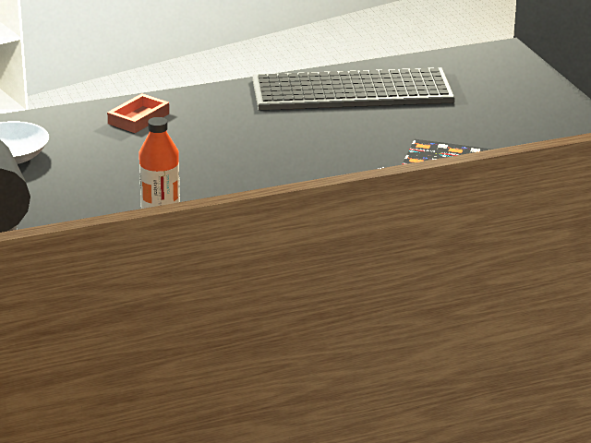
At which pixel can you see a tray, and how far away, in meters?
(138, 113), 3.104 meters

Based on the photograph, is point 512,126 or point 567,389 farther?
point 512,126

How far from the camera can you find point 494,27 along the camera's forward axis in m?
5.736

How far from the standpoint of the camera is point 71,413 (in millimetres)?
2164

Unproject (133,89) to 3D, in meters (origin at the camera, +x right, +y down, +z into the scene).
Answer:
(-0.494, -0.401, 5.289)

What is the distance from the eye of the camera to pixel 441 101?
3.151 metres

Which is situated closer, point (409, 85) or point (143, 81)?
point (409, 85)

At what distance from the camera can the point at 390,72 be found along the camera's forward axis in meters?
3.239

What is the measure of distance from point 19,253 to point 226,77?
3.377 meters

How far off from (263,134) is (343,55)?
2519 mm

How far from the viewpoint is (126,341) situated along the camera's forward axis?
214.2 centimetres

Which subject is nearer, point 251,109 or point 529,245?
point 529,245

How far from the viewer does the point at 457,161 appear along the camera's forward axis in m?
2.199

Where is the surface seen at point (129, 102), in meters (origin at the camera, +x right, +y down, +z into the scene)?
(-0.296, -0.212, 3.095)

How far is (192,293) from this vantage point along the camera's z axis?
7.030 ft

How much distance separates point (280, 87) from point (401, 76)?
23.0cm

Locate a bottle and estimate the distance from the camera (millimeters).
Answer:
(159, 166), 2686 millimeters

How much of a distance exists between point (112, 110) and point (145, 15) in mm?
2343

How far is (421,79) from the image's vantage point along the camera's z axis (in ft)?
10.513
